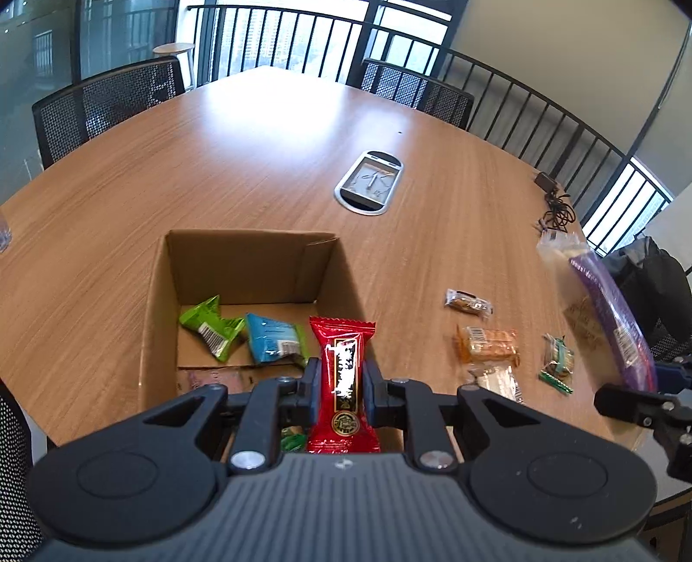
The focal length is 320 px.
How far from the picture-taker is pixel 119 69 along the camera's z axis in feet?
1.809

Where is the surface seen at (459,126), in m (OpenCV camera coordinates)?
(0.446, -0.629, 1.067)

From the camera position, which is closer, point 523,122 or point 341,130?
point 341,130

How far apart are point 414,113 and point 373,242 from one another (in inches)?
27.99

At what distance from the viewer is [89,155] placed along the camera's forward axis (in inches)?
17.58

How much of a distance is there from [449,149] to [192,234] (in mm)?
756

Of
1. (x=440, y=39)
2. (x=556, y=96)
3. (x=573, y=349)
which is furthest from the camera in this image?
(x=440, y=39)

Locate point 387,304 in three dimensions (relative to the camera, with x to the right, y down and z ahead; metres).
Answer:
(0.054, 0.018, 0.387)

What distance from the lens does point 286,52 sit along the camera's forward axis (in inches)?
63.66

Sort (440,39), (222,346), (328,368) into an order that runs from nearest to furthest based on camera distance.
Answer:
1. (328,368)
2. (222,346)
3. (440,39)

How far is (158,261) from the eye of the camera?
0.217 metres

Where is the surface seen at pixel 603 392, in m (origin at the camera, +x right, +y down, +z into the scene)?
(0.140, 0.055, 0.124)

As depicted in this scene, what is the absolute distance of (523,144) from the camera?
153.4cm

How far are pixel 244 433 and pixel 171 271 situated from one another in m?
0.241

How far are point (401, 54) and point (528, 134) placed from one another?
0.864 metres

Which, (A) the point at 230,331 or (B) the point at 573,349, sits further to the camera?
(B) the point at 573,349

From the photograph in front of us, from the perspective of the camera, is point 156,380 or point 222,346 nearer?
point 156,380

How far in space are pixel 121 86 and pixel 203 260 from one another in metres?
0.767

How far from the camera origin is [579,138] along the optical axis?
4.404 feet

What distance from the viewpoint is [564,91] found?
1238 mm

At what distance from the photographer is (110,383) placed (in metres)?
0.240

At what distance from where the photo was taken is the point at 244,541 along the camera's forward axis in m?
0.037

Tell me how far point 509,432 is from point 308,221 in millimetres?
417
